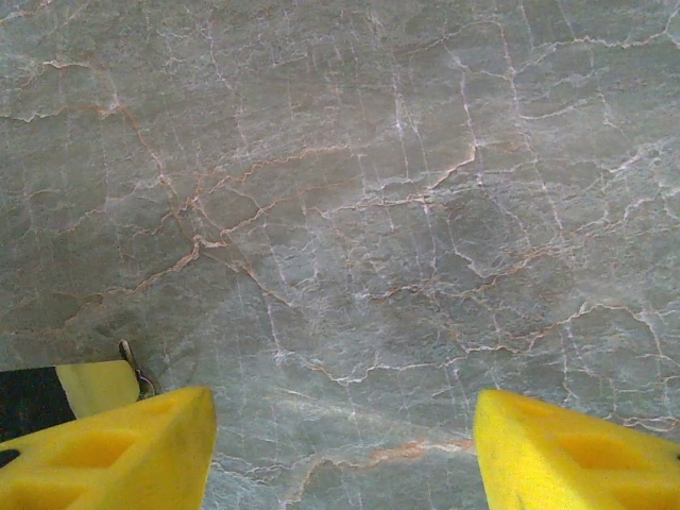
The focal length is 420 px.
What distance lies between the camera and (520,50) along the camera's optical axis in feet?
0.407

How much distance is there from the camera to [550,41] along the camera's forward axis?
0.122 m

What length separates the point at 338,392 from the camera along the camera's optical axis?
0.150 metres

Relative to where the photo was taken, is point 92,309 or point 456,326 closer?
point 456,326

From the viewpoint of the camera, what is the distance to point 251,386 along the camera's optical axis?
0.524 ft

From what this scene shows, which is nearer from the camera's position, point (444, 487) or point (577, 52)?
point (577, 52)

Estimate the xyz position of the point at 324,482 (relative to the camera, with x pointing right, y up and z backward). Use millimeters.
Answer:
(-7, -87, -155)

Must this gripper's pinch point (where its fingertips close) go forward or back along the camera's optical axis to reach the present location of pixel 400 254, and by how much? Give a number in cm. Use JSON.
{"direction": "forward", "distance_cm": 4.6}

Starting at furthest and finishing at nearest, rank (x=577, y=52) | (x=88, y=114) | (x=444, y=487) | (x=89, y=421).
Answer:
(x=88, y=114) > (x=444, y=487) > (x=577, y=52) > (x=89, y=421)

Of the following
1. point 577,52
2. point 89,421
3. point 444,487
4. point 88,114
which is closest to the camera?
point 89,421

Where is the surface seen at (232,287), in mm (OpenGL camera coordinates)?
(-43, -14, -158)

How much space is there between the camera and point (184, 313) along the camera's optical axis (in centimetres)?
16.5

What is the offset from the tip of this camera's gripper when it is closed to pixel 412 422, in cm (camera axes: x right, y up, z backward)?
(2.3, -2.4, -5.0)

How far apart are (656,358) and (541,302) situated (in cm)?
3.5

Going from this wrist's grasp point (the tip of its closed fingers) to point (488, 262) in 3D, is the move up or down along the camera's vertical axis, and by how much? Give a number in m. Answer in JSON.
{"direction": "up", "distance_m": 0.032}

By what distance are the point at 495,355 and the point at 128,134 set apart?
0.161 meters

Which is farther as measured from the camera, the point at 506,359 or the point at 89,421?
the point at 506,359

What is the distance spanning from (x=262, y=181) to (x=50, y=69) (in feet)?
0.359

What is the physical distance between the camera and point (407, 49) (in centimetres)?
13.3

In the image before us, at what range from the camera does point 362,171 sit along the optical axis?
0.140 metres

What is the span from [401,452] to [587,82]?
0.133m

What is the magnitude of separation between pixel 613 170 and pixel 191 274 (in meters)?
0.148

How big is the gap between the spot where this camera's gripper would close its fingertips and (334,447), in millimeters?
70

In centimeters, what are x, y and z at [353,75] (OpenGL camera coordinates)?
(0.3, 5.9, -13.8)

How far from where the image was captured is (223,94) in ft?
0.499

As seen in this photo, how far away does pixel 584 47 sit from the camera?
0.119 m

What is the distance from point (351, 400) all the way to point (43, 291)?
147 mm
